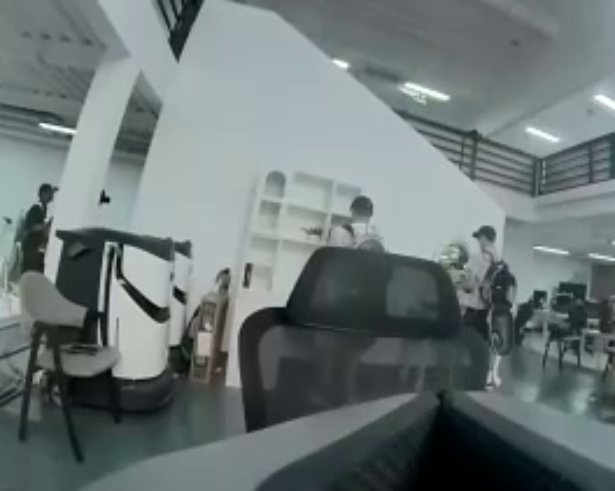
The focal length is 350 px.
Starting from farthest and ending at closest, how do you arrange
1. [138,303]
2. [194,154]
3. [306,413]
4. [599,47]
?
[599,47], [194,154], [138,303], [306,413]

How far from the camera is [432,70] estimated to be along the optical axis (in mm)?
6743

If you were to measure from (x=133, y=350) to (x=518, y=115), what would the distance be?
26.167 feet

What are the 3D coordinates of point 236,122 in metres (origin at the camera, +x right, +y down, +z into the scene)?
(-0.748, -1.211, 3.559)

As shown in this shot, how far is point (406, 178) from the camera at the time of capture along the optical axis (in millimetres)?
3678

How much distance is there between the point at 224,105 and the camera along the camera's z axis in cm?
357.1

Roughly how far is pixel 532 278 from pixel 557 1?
535.1cm

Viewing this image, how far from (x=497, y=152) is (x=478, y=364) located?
20.172 ft

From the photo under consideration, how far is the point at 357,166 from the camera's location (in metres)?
3.611

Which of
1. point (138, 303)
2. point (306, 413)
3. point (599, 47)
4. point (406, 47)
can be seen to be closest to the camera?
point (306, 413)

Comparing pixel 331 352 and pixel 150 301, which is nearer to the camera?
pixel 331 352

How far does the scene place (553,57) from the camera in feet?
16.518

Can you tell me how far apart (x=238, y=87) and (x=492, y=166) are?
441.4cm

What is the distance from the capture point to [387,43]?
6.421m

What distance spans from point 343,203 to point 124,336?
2204 millimetres

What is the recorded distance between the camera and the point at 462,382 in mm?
674

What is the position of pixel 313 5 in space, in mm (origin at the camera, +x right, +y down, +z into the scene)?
(-154, -4564, 6106)

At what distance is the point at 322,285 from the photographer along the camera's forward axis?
714mm

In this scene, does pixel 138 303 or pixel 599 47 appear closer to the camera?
pixel 138 303

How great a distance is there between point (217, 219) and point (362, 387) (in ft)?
9.827

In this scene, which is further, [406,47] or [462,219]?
[406,47]

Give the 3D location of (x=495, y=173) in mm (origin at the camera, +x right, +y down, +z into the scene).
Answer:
(3216, -1274, 5476)

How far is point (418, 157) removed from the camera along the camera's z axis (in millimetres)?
3716
